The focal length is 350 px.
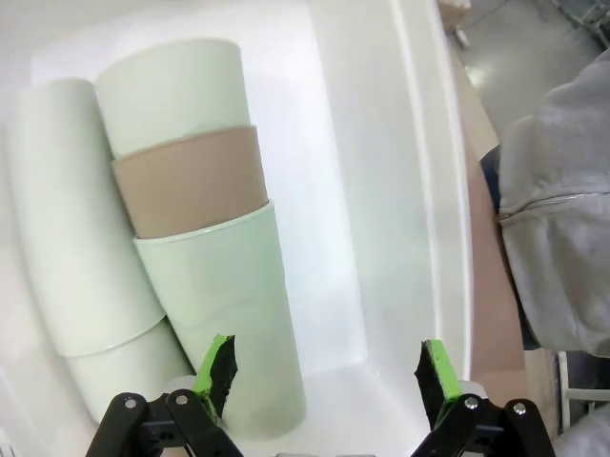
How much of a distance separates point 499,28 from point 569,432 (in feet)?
9.139

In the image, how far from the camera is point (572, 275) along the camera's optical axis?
0.301m

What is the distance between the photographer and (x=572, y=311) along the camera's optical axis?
1.015 ft

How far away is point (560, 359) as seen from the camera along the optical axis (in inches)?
54.17

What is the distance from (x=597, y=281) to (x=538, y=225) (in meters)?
0.098

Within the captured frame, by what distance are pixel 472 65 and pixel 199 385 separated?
2.277 metres

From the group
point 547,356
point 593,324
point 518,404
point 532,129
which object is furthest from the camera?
point 547,356

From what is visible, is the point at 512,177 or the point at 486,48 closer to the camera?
the point at 512,177

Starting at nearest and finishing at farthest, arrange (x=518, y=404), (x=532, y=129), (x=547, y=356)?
(x=518, y=404)
(x=532, y=129)
(x=547, y=356)

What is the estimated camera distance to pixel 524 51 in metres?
1.968

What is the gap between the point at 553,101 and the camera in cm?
32.1

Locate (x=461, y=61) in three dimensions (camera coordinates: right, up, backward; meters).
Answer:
(0.958, 1.086, -1.757)

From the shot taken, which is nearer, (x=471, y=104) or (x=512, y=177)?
(x=512, y=177)

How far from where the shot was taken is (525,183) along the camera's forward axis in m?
0.355

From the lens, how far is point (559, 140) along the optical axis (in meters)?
0.303

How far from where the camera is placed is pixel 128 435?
71 mm

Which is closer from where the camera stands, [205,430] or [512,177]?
[205,430]

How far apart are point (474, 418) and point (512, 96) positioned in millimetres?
2322

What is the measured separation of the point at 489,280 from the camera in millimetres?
390

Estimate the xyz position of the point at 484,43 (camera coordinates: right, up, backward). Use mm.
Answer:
(1234, 1344, -1866)

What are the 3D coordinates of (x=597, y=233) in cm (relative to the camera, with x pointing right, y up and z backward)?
(29.8, 0.5, -26.1)

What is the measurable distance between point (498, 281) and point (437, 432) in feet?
1.251

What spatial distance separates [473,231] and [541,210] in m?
0.097
